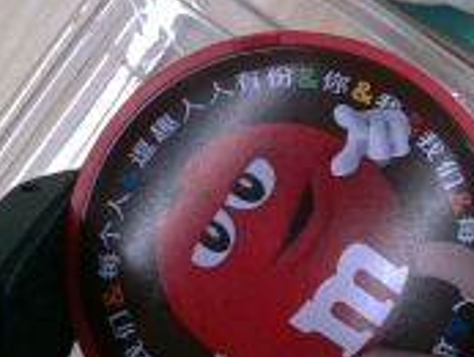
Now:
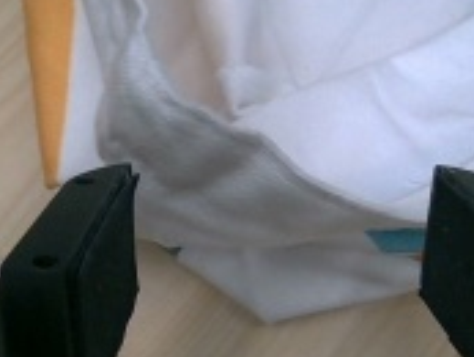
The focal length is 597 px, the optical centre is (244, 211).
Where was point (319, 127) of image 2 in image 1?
out of view
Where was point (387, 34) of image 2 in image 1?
out of view
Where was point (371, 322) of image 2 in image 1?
out of view
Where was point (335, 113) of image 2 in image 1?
out of view
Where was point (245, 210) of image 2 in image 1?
out of view
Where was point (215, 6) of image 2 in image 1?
out of view
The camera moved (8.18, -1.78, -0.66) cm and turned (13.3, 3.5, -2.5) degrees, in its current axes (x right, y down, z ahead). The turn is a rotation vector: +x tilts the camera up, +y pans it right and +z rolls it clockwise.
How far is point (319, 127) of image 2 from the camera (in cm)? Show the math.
Match in image 1: out of view, so can't triangulate
Depth by eye: about 17.9 cm
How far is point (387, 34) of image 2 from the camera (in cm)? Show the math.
Match in image 1: out of view, so can't triangulate
Depth by eye: about 22.6 cm
